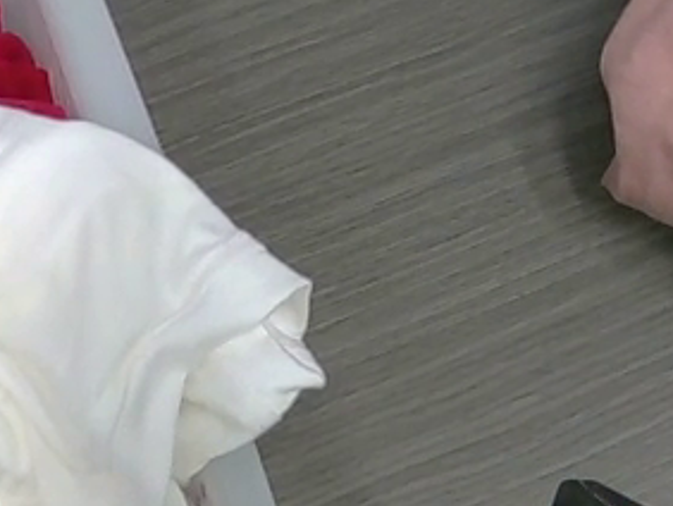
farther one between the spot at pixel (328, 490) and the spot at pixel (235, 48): The spot at pixel (235, 48)
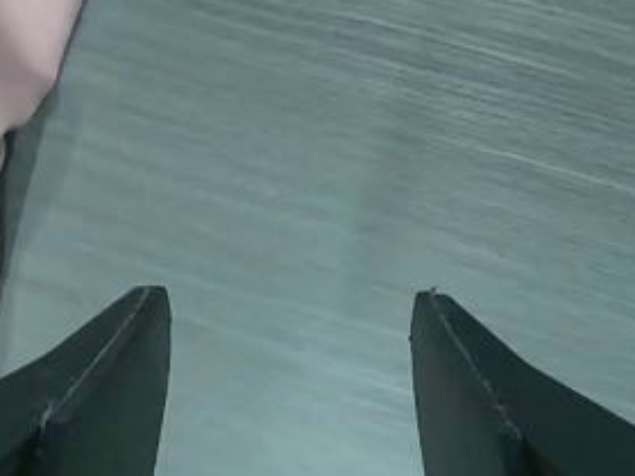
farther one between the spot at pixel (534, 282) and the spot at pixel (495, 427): The spot at pixel (534, 282)
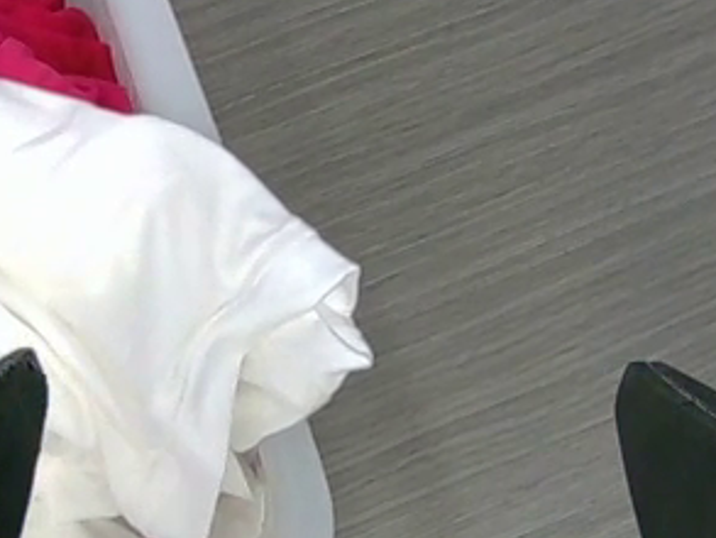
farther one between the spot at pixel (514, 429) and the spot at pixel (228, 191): The spot at pixel (514, 429)
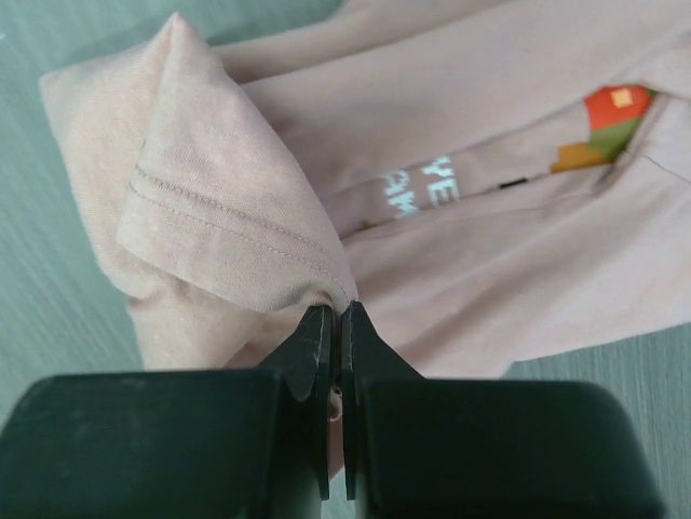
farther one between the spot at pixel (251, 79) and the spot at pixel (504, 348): The spot at pixel (504, 348)
